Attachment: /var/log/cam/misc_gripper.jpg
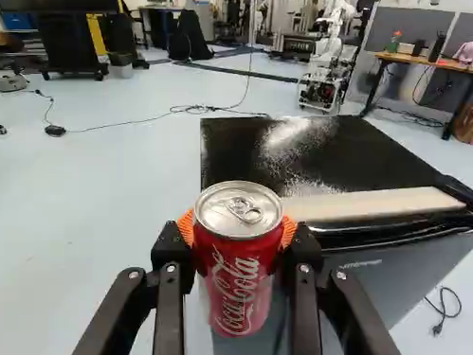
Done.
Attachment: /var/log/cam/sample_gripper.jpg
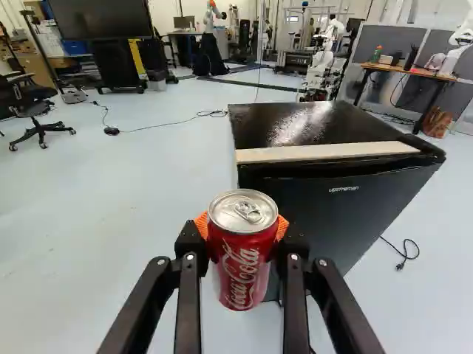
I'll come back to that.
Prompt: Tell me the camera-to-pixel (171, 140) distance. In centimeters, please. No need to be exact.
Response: 209

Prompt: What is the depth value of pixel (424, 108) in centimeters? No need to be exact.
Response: 259

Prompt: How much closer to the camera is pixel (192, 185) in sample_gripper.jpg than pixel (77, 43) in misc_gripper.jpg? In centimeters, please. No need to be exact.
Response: 191

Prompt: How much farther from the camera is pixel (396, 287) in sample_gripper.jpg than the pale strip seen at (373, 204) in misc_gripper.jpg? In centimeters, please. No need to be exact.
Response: 56

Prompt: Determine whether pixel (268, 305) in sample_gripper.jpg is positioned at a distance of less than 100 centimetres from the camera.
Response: Yes.

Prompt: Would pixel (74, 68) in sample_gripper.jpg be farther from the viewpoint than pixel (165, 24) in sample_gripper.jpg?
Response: No.

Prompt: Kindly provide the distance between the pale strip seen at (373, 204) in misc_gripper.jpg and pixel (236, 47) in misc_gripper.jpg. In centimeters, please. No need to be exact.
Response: 780

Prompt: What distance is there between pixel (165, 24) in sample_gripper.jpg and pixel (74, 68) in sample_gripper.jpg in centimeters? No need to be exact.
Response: 313

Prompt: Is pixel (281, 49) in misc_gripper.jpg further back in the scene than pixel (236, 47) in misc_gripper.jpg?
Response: No.

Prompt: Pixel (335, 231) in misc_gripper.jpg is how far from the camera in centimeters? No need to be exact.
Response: 33

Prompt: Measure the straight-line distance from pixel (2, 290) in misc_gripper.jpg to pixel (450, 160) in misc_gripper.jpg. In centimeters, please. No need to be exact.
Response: 329

